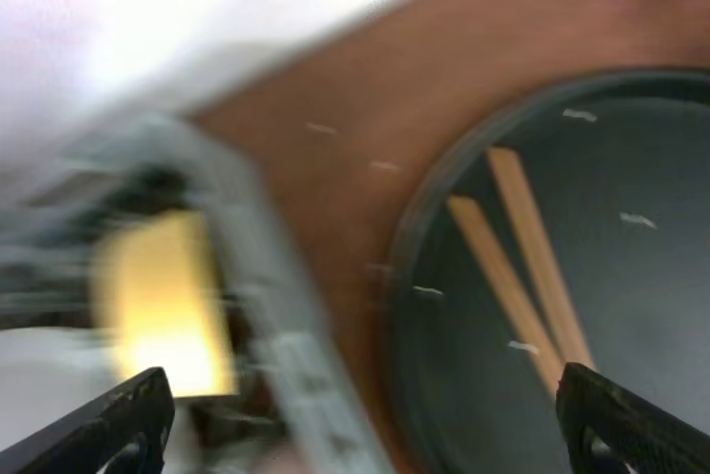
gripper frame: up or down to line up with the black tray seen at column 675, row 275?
down

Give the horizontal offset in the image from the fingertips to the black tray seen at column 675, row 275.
right: 211 millimeters

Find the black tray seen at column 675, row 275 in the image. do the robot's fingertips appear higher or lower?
lower

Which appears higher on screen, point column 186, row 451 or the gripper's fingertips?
the gripper's fingertips

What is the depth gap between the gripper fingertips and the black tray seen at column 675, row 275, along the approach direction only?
180 millimeters

